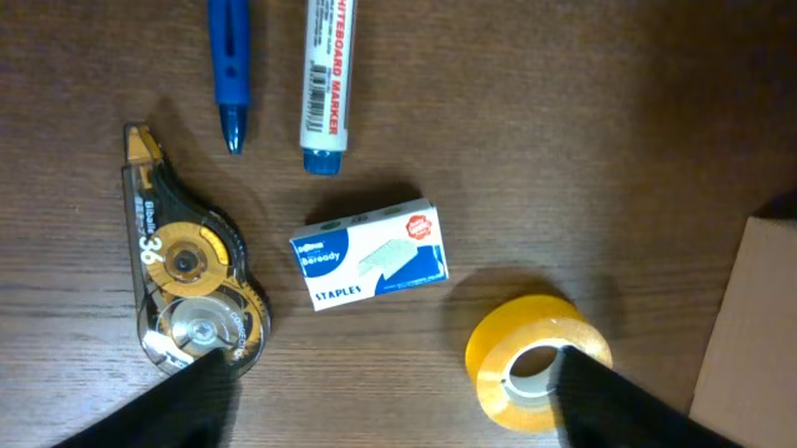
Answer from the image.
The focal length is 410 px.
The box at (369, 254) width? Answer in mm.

30 millimetres.

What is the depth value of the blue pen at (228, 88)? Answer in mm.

132 millimetres.

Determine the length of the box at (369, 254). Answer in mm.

52 millimetres.

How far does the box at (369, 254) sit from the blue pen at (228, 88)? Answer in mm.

73 millimetres.

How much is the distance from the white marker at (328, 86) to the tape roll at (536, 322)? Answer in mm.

114 millimetres.

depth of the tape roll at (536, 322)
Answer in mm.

155 millimetres.

